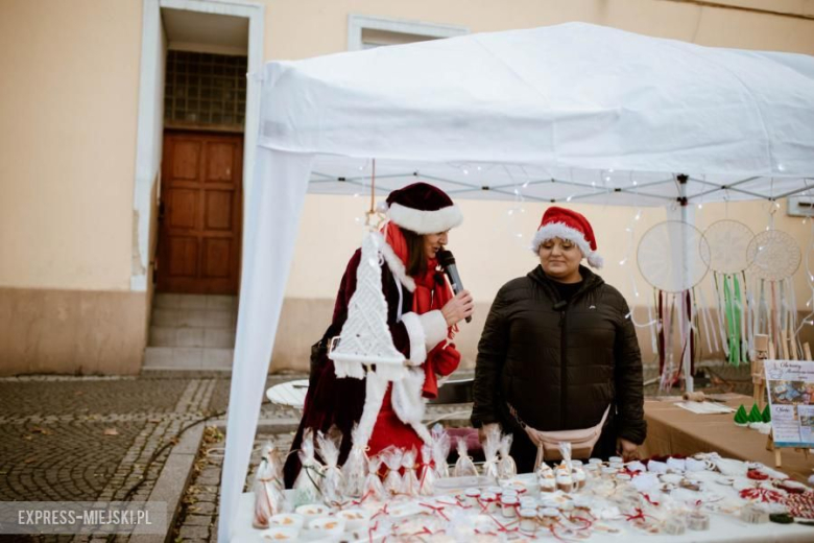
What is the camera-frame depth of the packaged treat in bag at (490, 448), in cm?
223.8
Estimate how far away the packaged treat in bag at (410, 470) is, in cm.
202.1
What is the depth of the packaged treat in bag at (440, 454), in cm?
216.8
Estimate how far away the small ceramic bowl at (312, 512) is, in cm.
182.8
